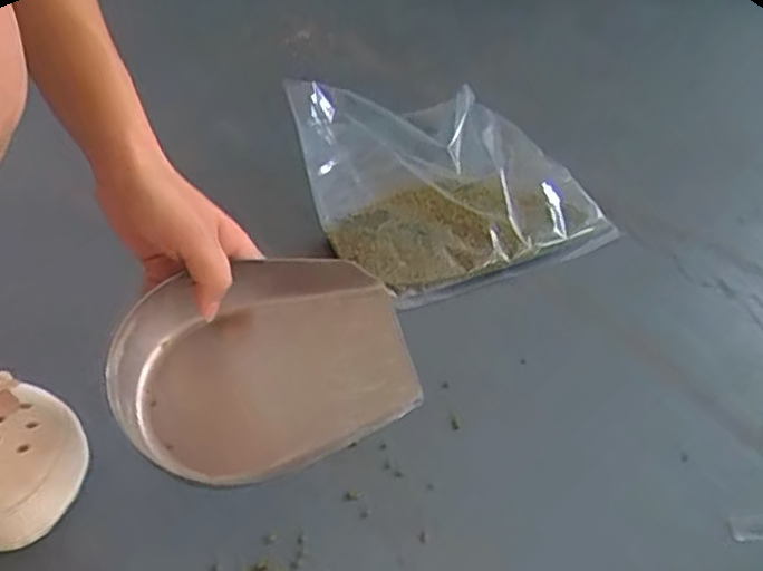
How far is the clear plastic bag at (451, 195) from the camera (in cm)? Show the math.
Edge pixels: (320, 226), (617, 228)
True size: about 28.9 cm
Size in pixels = sqrt((617 - 320)^2 + (228 - 226)^2) = 297 px
Focal length: about 750 px
Depth = focal length * true size / size in pixels = 750 * 28.9 / 297 = 73.0 cm
